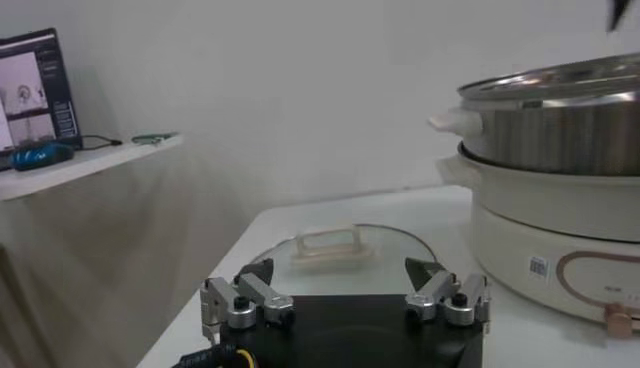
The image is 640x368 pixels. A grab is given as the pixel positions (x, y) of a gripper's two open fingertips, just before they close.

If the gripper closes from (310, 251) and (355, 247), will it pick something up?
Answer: No

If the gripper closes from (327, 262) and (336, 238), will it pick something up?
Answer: Yes

